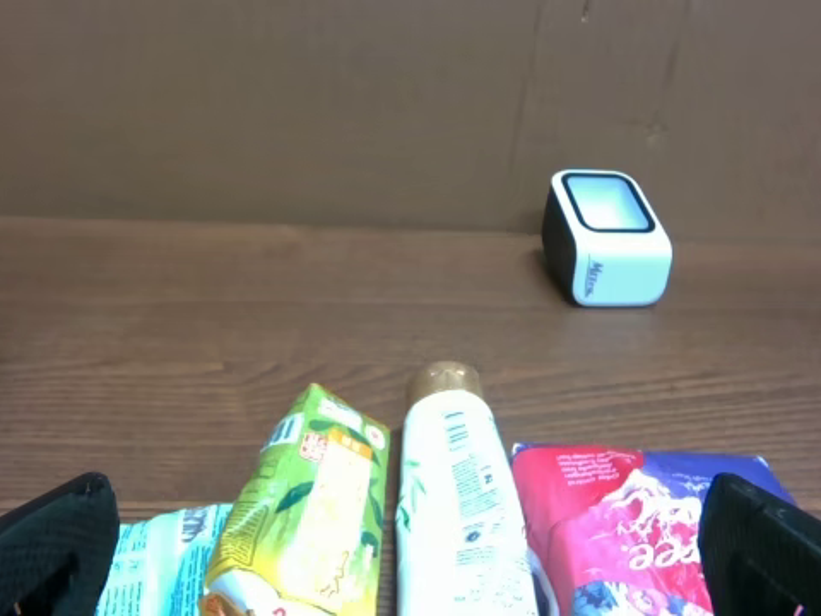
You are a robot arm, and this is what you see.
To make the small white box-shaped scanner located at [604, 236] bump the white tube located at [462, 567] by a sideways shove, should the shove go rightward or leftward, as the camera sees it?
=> leftward
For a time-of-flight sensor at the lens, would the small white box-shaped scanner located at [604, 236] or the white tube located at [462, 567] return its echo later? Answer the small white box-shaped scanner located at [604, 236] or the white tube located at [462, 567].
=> the small white box-shaped scanner
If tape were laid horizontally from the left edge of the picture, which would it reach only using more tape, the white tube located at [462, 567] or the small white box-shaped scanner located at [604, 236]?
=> the small white box-shaped scanner
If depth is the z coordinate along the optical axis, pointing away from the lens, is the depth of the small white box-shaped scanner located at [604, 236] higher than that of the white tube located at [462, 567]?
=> yes
